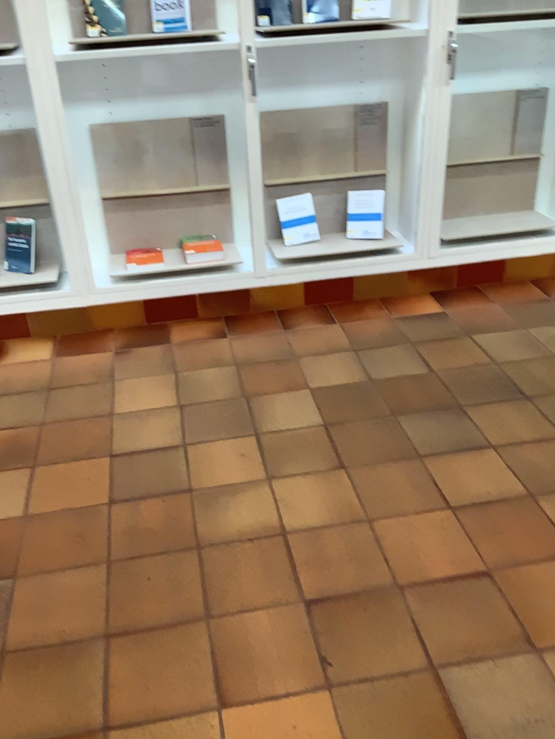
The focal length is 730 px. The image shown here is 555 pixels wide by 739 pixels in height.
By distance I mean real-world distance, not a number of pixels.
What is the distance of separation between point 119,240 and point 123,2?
40.6 inches

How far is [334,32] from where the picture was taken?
3011 millimetres

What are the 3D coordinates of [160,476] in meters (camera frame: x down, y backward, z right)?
(0.34, -2.30, -0.37)

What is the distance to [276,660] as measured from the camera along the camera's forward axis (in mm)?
1692

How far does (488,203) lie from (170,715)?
9.73ft

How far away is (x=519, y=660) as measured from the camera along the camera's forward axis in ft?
5.47

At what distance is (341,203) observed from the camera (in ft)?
11.8

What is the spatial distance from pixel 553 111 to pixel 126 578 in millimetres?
3056

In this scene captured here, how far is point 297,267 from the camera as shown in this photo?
135 inches

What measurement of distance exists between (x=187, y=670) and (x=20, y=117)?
2.49m

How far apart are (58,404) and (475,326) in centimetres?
173

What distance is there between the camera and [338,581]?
1.89 metres

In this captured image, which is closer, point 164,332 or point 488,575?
point 488,575

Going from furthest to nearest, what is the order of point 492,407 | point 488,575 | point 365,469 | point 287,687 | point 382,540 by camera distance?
point 492,407 → point 365,469 → point 382,540 → point 488,575 → point 287,687

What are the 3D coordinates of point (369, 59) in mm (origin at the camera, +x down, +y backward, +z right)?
(-1441, -3359, 426)

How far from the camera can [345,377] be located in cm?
279

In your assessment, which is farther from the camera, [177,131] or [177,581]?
[177,131]

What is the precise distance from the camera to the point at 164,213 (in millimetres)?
3477

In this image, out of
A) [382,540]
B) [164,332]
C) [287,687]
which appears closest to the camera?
[287,687]

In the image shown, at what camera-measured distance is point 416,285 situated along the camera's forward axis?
3.45 meters

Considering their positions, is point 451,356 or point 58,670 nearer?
point 58,670

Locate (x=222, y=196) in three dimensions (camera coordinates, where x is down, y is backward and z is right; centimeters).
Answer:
(-84, -352, -27)

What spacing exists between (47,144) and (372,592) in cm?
214
